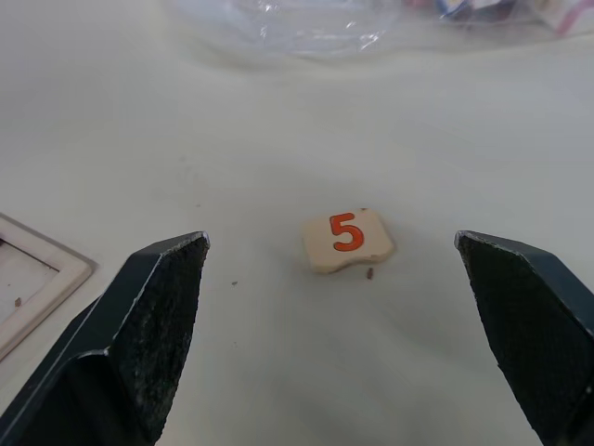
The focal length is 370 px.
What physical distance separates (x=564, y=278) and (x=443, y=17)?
0.29 meters

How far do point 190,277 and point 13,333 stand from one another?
9.1 centimetres

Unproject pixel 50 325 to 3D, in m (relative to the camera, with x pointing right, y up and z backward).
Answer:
(-0.092, -0.039, -0.134)

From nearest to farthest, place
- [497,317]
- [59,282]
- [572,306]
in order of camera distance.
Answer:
[572,306] < [497,317] < [59,282]

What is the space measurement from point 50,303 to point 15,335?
0.01 m

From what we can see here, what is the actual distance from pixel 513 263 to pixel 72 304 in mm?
150

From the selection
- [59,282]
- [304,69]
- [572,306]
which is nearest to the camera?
[572,306]

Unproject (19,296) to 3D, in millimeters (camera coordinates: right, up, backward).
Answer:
(-108, -29, -140)

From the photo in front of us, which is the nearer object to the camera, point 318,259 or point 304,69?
point 318,259

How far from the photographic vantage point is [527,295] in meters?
0.07

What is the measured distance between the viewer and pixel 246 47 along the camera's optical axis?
0.913ft

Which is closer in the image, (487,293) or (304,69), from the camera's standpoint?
(487,293)

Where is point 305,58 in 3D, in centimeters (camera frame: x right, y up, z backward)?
(0.7, 12.1, -26.6)

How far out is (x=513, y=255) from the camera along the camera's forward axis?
7.6cm

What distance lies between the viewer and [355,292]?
14.0 centimetres

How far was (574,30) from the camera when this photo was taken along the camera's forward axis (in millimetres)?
288

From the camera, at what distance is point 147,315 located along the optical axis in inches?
2.53

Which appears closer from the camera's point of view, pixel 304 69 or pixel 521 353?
pixel 521 353

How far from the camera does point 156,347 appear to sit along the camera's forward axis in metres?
0.07

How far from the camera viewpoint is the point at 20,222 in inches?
6.60

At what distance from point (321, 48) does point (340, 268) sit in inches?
7.68

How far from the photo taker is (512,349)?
0.08 metres

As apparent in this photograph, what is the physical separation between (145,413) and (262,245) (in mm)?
97
